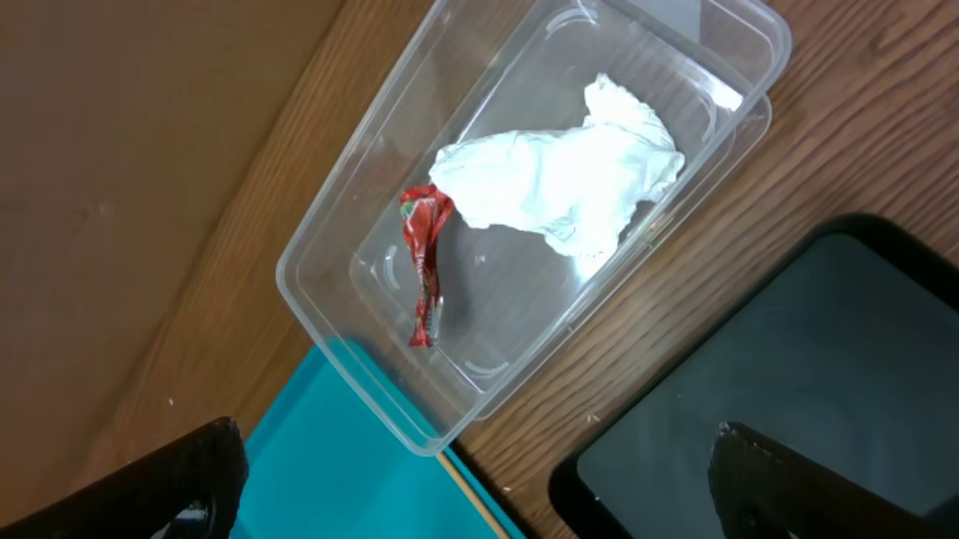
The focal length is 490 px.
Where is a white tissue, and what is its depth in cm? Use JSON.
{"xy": [555, 184], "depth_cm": 33.9}
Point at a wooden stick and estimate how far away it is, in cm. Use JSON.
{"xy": [457, 479], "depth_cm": 41.9}
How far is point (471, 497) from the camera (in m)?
0.414
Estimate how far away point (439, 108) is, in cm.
39.0
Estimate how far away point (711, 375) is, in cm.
33.3
